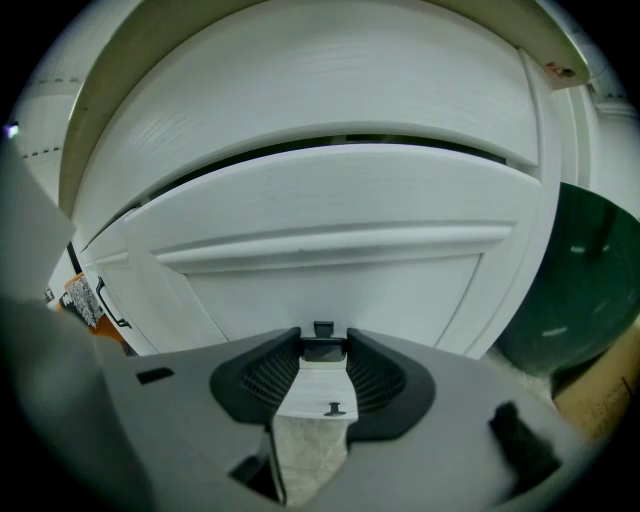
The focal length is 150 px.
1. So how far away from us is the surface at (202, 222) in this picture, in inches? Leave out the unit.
3
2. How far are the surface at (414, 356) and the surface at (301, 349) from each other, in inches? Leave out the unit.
3
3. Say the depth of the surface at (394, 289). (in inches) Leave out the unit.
4
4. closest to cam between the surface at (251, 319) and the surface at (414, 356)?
surface at (414, 356)
